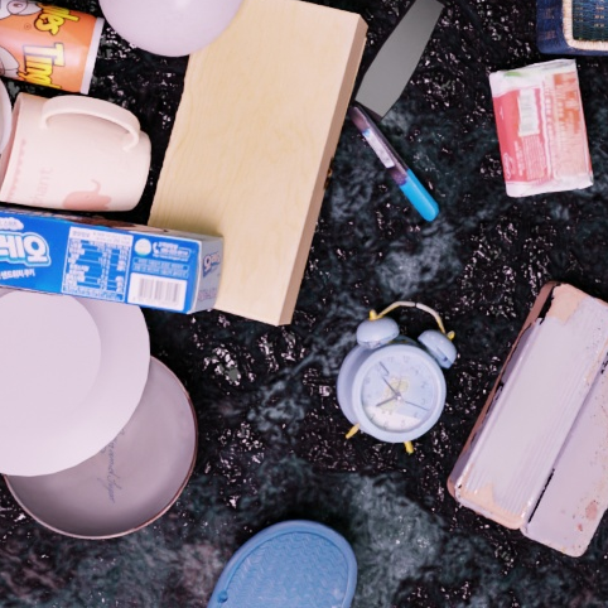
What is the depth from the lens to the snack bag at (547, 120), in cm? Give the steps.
Edges: (530, 64), (551, 192)
Actual span parallel to the image plane ≈ 11.5 cm
Span in the image = sqrt((551 - 530)^2 + (192 - 64)^2) = 130 px
Focal length ≈ 1160 px
Distance from the camera = focal length * actual span / span in the image = 1160 * 11.5 / 130 = 102.6 cm
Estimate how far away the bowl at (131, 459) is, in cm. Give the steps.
Edges: (26, 514), (185, 388)
Actual span parallel to the image plane ≈ 15.9 cm
Span in the image = sqrt((185 - 26)^2 + (514 - 388)^2) = 203 px
Distance from the camera = focal length * actual span / span in the image = 1160 * 15.9 / 203 = 90.9 cm
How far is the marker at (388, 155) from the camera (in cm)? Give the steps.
Edges: (349, 107), (435, 218)
Actual span parallel to the image plane ≈ 12.2 cm
Span in the image = sqrt((435 - 349)^2 + (218 - 107)^2) = 140 px
Distance from the camera = focal length * actual span / span in the image = 1160 * 12.2 / 140 = 101.1 cm
